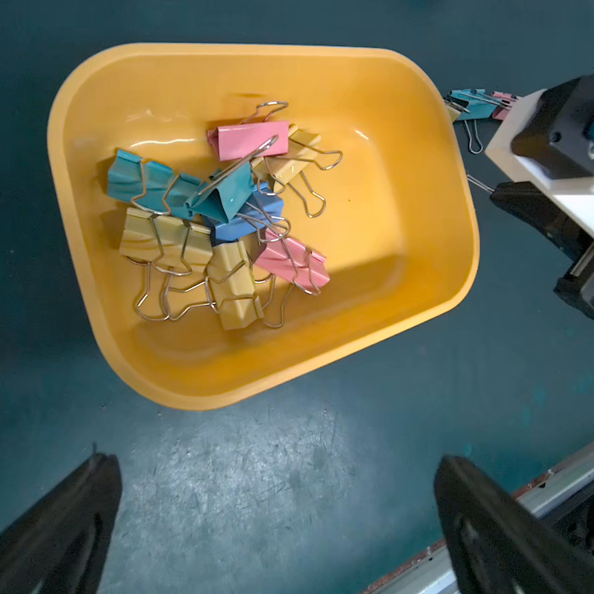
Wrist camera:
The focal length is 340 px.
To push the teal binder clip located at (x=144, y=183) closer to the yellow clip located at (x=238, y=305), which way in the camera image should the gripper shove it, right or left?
right

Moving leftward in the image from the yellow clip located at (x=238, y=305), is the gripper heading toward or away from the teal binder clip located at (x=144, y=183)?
toward

